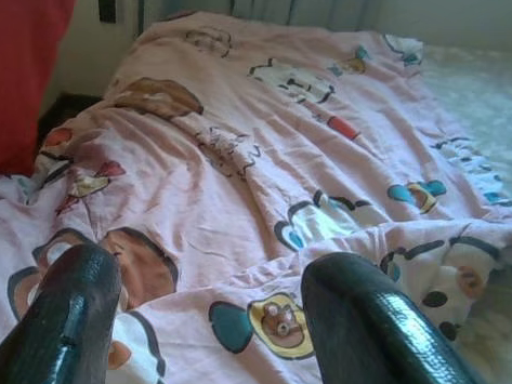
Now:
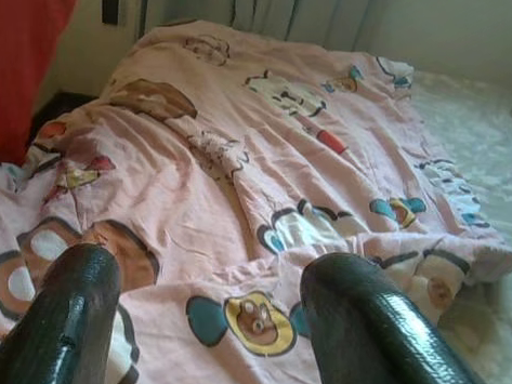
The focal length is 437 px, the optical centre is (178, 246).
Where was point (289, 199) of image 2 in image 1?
[304, 192]
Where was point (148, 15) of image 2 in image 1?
[146, 10]
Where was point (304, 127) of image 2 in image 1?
[314, 114]
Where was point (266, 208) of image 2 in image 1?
[282, 203]
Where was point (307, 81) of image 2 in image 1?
[313, 66]
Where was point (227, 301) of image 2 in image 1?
[251, 305]
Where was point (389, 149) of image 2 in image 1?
[403, 131]
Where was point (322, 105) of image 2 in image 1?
[330, 90]
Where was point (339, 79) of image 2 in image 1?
[346, 61]
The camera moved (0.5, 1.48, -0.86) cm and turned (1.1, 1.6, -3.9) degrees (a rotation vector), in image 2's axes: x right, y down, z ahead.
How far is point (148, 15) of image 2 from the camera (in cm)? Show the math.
Match in image 1: (146, 10)
Lens distortion: small
Corrected for the turn = (146, 10) rotated by (-1.1, -1.6, 3.9) degrees = (150, 18)
Disparity in y = 18 - 15 = 3 px, too small to triangulate
Depth by eye: about 123.6 cm
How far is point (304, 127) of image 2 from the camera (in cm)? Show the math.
Match in image 1: (314, 114)
Lens distortion: small
Corrected for the turn = (314, 114) rotated by (-1.1, -1.6, 3.9) degrees = (308, 133)
Disparity in y = 133 - 127 = 6 px, too small to triangulate
Depth by eye: about 85.0 cm
